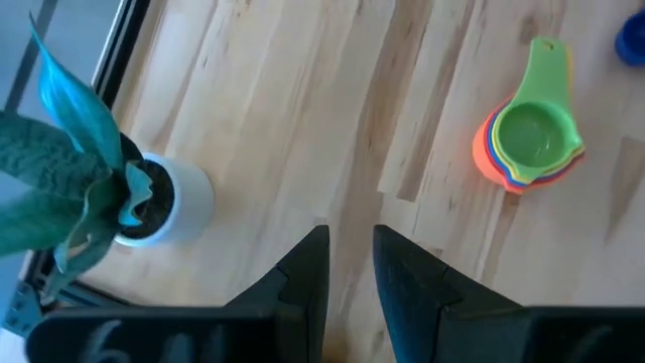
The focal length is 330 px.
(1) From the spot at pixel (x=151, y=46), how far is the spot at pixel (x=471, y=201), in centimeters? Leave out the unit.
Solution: 44.5
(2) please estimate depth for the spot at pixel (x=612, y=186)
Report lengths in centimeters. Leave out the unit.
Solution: 33.4
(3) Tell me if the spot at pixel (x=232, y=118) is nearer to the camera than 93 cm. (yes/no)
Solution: Yes
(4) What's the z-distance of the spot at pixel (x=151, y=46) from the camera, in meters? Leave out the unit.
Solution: 0.431
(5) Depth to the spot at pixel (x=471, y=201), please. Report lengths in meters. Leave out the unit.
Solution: 0.353
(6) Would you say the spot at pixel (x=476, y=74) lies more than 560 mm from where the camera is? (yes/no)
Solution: No
